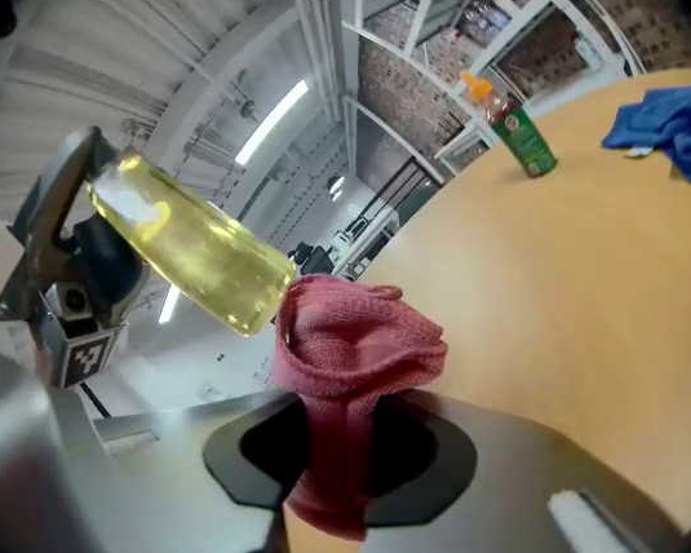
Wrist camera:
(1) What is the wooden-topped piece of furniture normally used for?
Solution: It is a table, used for putting things on or working at.
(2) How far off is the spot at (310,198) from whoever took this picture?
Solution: 15.9 ft
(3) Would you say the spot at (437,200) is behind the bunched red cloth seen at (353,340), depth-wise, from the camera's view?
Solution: Yes
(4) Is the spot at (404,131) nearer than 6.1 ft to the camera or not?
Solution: No
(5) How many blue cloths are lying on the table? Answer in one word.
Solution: One
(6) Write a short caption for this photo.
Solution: Robot grippers at a wooden table
